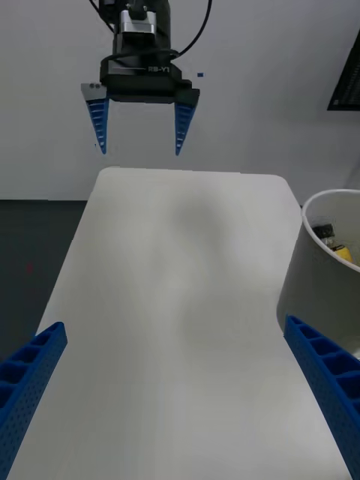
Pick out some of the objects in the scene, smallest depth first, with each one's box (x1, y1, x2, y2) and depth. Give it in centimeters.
- white bin: [278, 190, 360, 358]; 41.0 cm
- yellow object: [334, 246, 354, 263]; 48.1 cm
- black plastic object: [313, 224, 334, 239]; 49.2 cm

